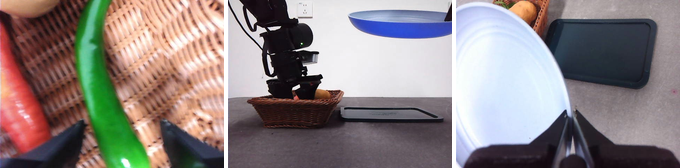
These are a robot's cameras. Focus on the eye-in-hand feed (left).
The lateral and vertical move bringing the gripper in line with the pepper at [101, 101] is 1.6 cm to the left and 2.3 cm up.
